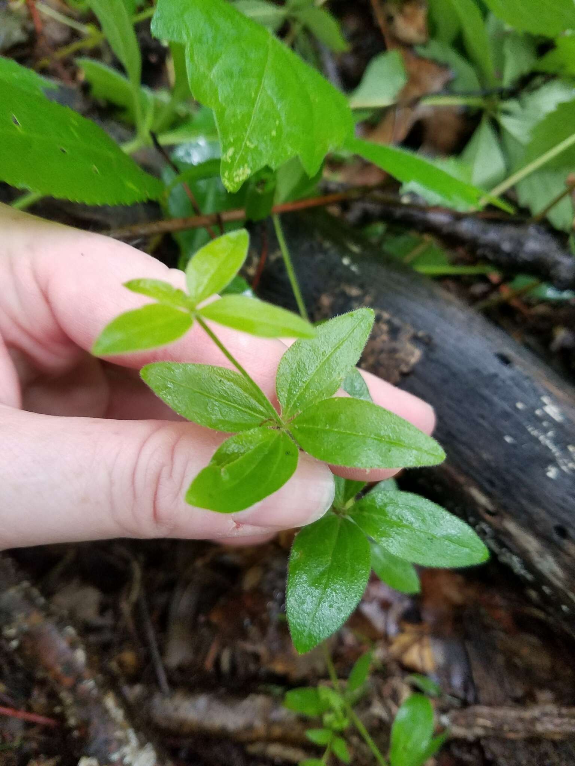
Input: What is the depth value of the slender green stem near (239, 368)? Use centimeters. Answer in a sentence.
Output: The slender green stem near (239, 368) lies at roughly 8.5 cm from the camera.
Input: what depth is the whorled leaf arrangement near (292, 431) at
Use centimeters. Answer in a sentence.
Output: The estimated depth of the whorled leaf arrangement near (292, 431) from the camera is 9.4 cm.
Input: How far does the plant stem near (224, 214) lie from the point of view of this shot? Use centimeters. Answer in a sentence.
Output: The estimated depth of the plant stem near (224, 214) from the camera is 15.0 cm.
Input: For this image, determine the depth of the green lance-shaped leaf near (362, 437). Use centimeters. Answer in a sentence.
Output: Relative to the camera, the green lance-shaped leaf near (362, 437) sits at a depth of 8.8 cm.
